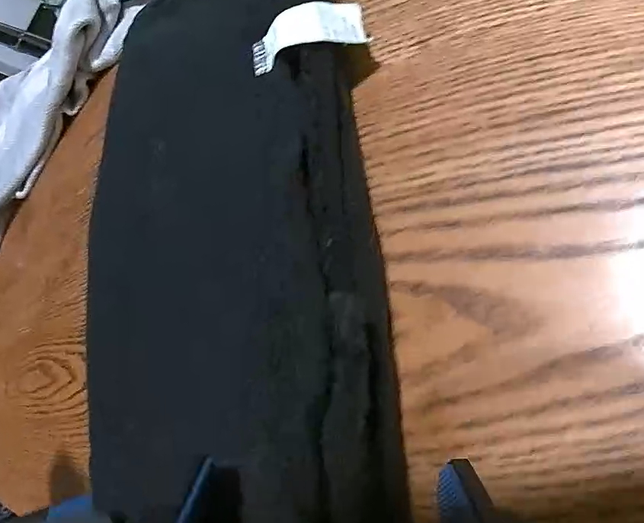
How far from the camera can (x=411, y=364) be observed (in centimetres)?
13.9

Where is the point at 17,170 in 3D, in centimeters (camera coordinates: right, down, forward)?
(-33.8, -11.8, 44.4)

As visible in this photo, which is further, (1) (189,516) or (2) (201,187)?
(2) (201,187)

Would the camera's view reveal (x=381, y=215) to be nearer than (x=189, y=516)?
No

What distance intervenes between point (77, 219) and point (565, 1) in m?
0.345

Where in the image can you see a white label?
[314,28]

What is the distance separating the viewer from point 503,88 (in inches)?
5.81

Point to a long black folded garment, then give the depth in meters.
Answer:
(226,268), 0.168 meters

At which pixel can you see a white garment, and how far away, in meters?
(74, 62), 0.387 meters

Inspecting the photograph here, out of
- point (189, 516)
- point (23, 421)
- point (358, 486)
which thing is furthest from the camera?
point (23, 421)

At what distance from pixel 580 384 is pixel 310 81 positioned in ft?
0.447

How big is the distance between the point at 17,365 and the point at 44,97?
0.896 ft

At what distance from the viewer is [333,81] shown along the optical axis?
171mm

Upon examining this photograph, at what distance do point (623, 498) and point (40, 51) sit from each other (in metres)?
2.913

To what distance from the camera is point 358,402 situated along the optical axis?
0.130 metres

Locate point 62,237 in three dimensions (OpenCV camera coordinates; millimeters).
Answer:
(-211, -27, 346)

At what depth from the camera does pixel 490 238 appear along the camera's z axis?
0.136 metres

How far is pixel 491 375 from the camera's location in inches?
4.84

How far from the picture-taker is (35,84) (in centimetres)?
44.6

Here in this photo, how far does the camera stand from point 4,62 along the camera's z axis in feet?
6.505
